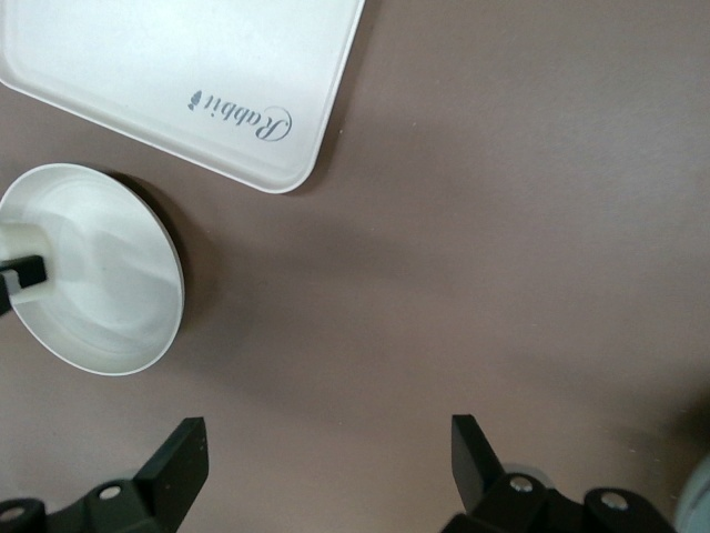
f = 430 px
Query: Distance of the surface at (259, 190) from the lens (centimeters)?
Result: It's 34.9 centimetres away.
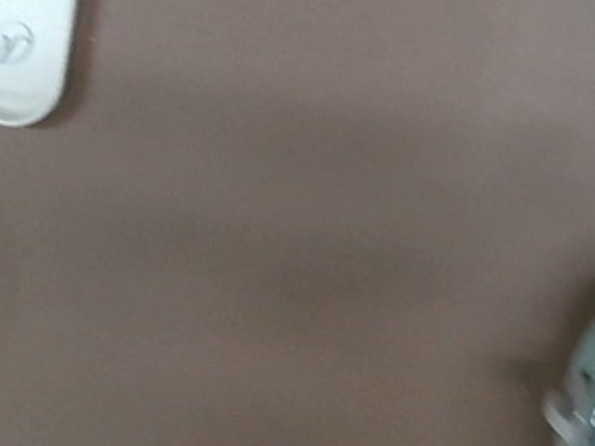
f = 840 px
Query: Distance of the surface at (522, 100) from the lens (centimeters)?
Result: It's 46.1 centimetres away.
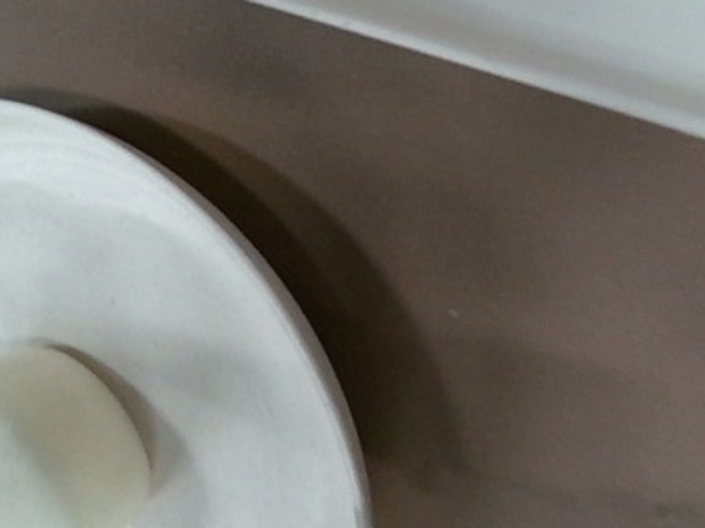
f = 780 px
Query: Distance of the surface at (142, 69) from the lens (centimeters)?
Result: It's 19.7 centimetres away.
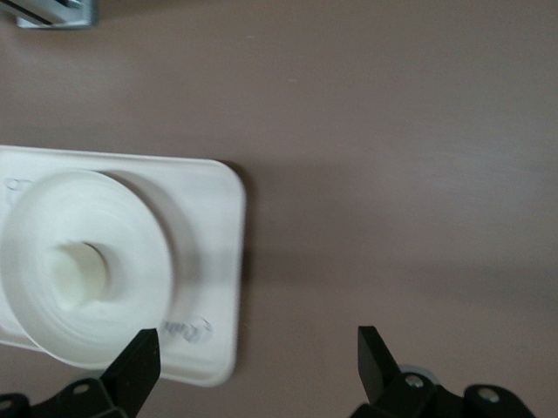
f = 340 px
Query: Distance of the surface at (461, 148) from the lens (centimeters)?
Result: It's 28.0 centimetres away.
